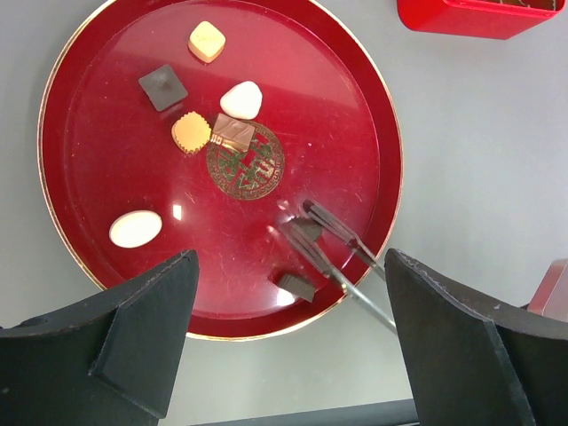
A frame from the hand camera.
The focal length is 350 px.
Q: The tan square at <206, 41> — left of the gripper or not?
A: Yep.
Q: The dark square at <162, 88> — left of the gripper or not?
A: Yep.
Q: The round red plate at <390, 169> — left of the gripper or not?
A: Nope.
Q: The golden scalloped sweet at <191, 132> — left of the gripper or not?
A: Yep.
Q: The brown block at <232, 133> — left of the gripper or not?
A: Yep.
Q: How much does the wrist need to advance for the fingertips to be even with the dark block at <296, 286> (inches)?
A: 2.6 in.
